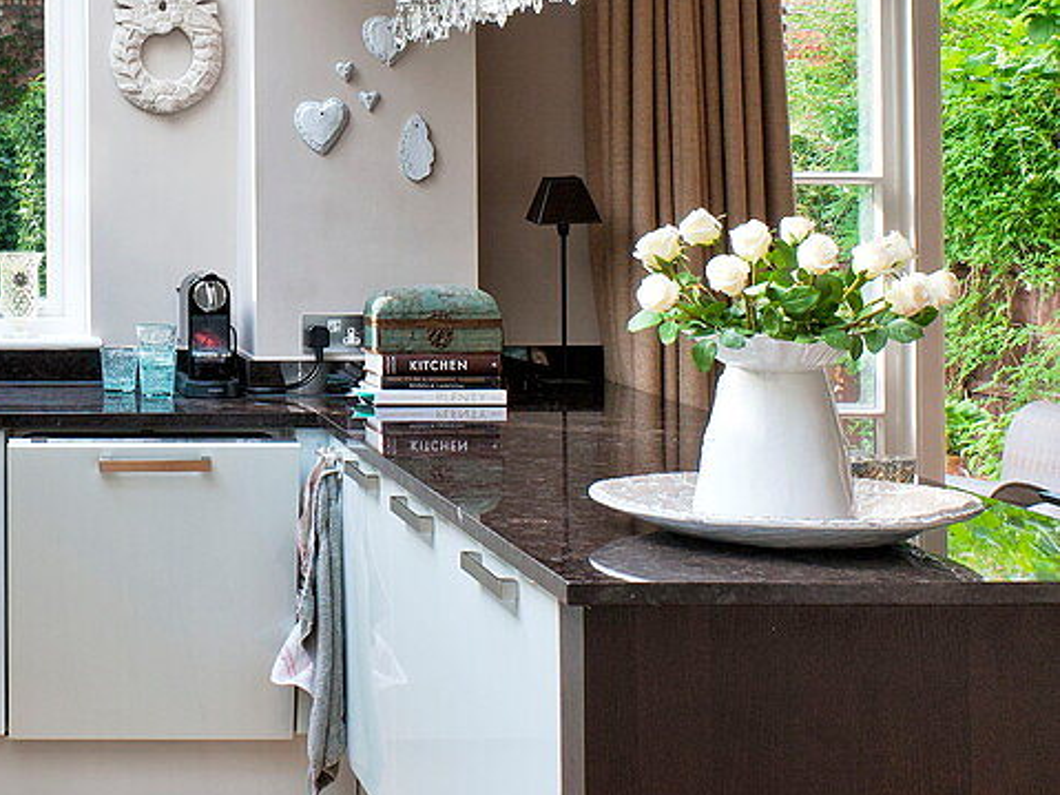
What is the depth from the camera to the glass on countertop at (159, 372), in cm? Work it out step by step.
Edge pixels: (156, 324), (158, 407)
Actual span across the view ≈ 18.6 cm
Span in pixels = sqrt((158 - 156)^2 + (407 - 324)^2) = 83 px
Focal length ≈ 1970 px
Depth = focal length * actual span / span in pixels = 1970 * 18.6 / 83 = 441.5 cm
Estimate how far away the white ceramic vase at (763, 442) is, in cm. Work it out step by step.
Edge pixels: (765, 336), (765, 524)
Actual span across the view ≈ 22.7 cm
Span in pixels = 524 - 336 = 188 px
Depth = focal length * actual span / span in pixels = 1970 * 22.7 / 188 = 237.9 cm
